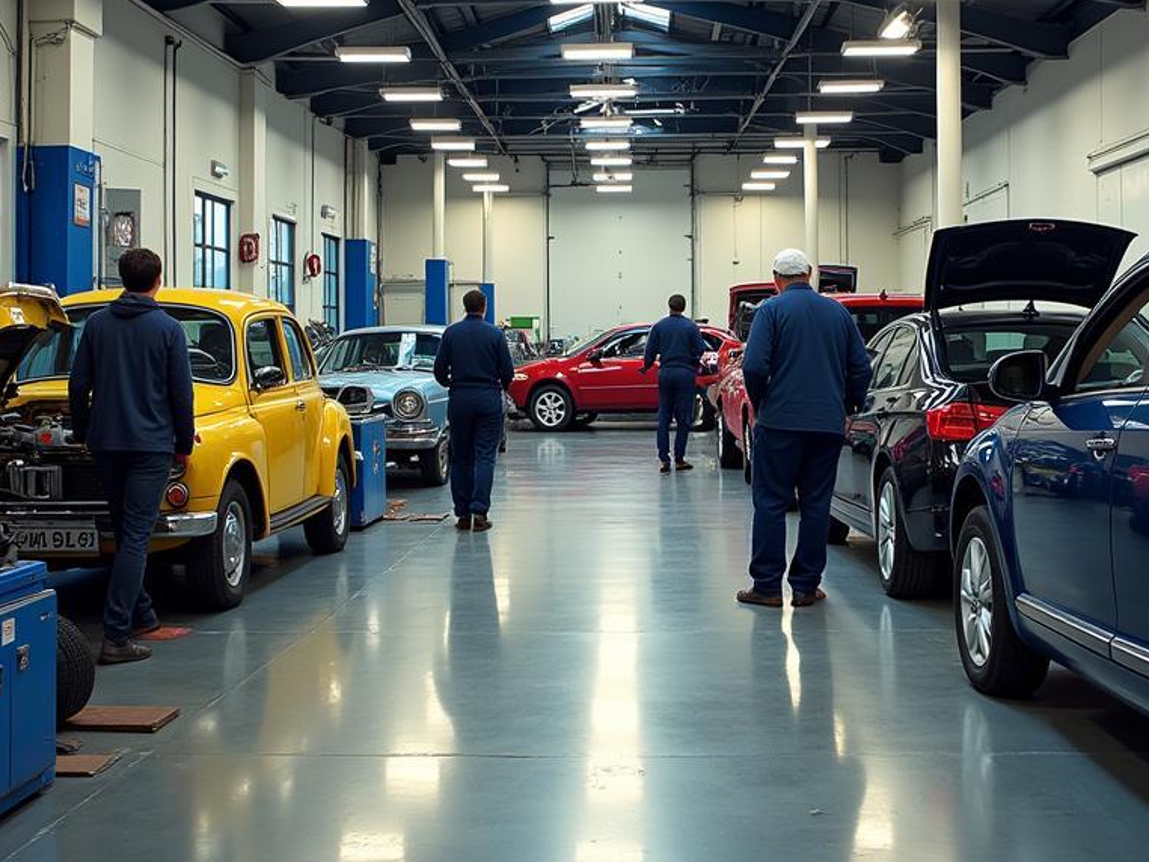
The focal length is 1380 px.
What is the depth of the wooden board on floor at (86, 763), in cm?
454.7
